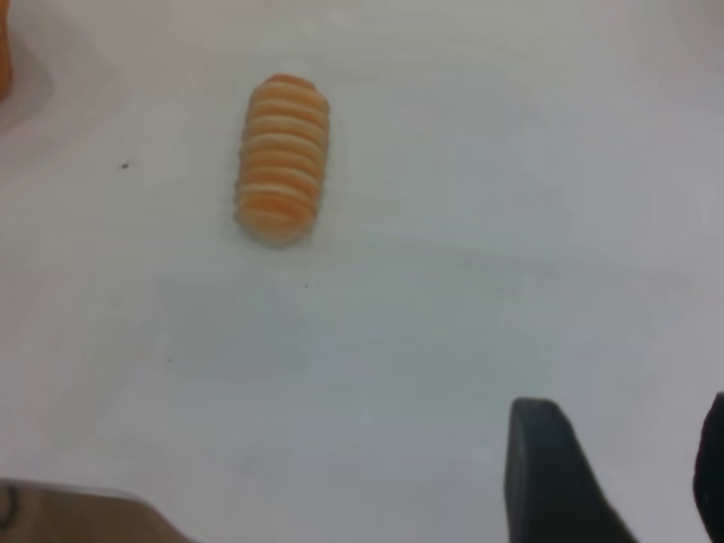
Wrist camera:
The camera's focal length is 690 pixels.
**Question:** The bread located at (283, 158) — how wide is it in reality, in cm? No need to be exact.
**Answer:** About 6 centimetres across.

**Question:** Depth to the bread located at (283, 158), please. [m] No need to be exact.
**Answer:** Approximately 0.49 metres.

